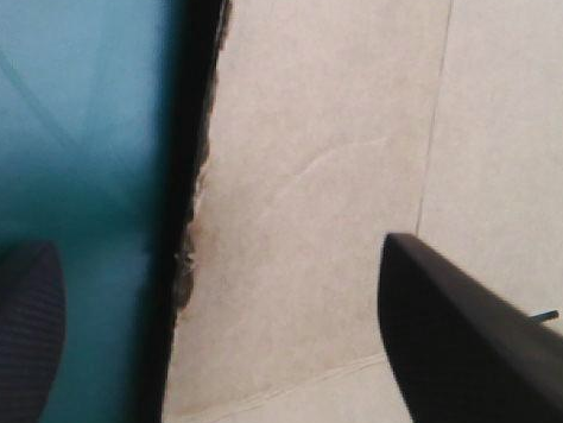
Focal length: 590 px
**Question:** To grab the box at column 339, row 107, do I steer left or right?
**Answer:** right

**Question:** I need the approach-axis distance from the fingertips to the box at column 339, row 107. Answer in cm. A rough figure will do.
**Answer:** 7

